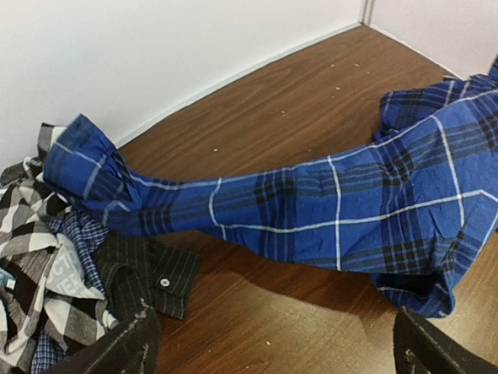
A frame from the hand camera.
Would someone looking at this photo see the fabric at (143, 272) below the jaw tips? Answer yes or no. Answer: no
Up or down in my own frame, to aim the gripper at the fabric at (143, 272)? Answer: down
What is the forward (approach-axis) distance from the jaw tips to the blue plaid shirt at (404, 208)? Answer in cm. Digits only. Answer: 15.2
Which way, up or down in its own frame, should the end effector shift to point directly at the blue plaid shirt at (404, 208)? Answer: down
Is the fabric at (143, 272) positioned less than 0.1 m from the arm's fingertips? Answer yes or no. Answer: no
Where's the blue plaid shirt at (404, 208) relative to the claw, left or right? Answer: right
